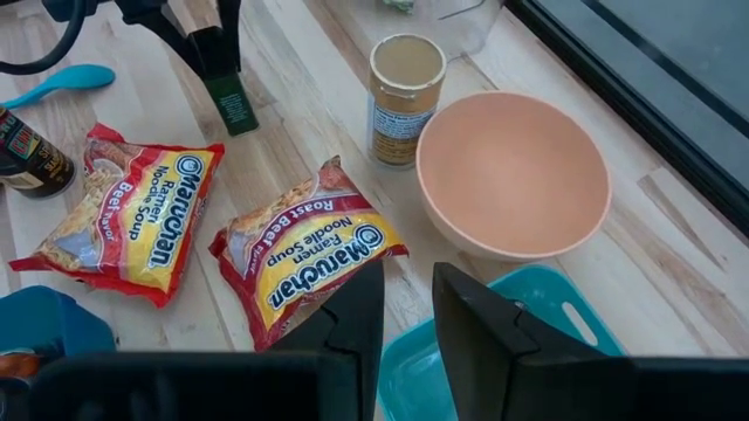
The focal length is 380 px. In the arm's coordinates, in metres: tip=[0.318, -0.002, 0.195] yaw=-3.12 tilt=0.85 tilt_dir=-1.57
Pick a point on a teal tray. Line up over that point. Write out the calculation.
Teal tray: at (414, 397)
Going straight down, the gripper lands at: (382, 361)
Error right in the image ≈ 0.022 m
Error up in the image ≈ -0.025 m
Image right, in the arm's axes = (cos(yaw), sin(yaw)) = (cos(-3.12), sin(-3.12)) = (-1.000, -0.022)
Image up, in the arm's axes = (-sin(yaw), cos(yaw)) = (0.022, -1.000)
Move = error right × image right + error up × image up = 0.022 × (-1.000, -0.022) + (-0.025) × (0.022, -1.000) = (-0.023, 0.025) m
Goal = tip + move = (0.318, -0.002) + (-0.023, 0.025) = (0.295, 0.023) m
Length of the move = √((-0.023)² + 0.025²) = 0.034 m
Lined up before the move (within 0.02 m)? 0.034 ≥ 0.02, so no
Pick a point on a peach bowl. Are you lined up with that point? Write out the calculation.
Peach bowl: at (513, 173)
Going straight down, the gripper lands at: (382, 361)
Error right in the image ≈ 0.119 m
Error up in the image ≈ 0.160 m
Image right, in the arm's axes = (cos(yaw), sin(yaw)) = (cos(-3.12), sin(-3.12)) = (-1.000, -0.022)
Image up, in the arm's axes = (-sin(yaw), cos(yaw)) = (0.022, -1.000)
Move = error right × image right + error up × image up = 0.119 × (-1.000, -0.022) + 0.160 × (0.022, -1.000) = (-0.115, -0.163) m
Goal = tip + move = (0.318, -0.002) + (-0.115, -0.163) = (0.203, -0.165) m
Length of the move = √((-0.115)² + (-0.163)²) = 0.199 m
Lined up (within 0.02 m)? 0.199 ≥ 0.02, so no
